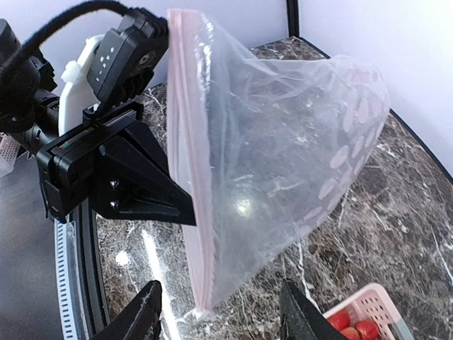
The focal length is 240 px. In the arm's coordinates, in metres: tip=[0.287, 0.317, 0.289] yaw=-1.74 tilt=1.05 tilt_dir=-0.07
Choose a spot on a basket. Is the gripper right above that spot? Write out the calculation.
Basket: pixel (371, 302)
Where the gripper would land: (255, 308)
Error right in the image ≈ 0.158 m
Error up in the image ≈ -0.017 m (as if seen from straight overhead; perspective puts the point's pixel above the landing spot)
Image right, in the arm's axes = (cos(yaw), sin(yaw)) = (cos(-1.74), sin(-1.74)) = (-0.168, -0.986)
Image up, in the arm's axes = (-sin(yaw), cos(yaw)) = (0.986, -0.168)
Move = error right × image right + error up × image up = 0.158 × (-0.168, -0.986) + (-0.017) × (0.986, -0.168) = (-0.043, -0.153) m
New position = tip + move = (0.287, 0.317) + (-0.043, -0.153) = (0.244, 0.164) m
Distance to move = √((-0.043)² + (-0.153)²) = 0.159 m
Lined up (within 0.02 m)? 0.159 ≥ 0.02, so no
